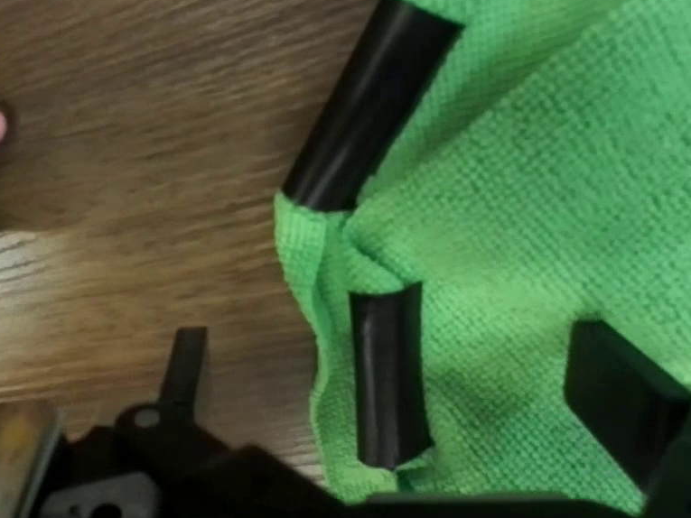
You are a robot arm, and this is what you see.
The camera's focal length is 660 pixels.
> Does the camera see point (334, 341) at a greater distance than point (281, 4)?
yes
> Does the camera see point (222, 361) at a greater distance than point (215, 75)?
yes
> Does the camera see point (515, 352) at a greater distance than point (286, 440)?
no
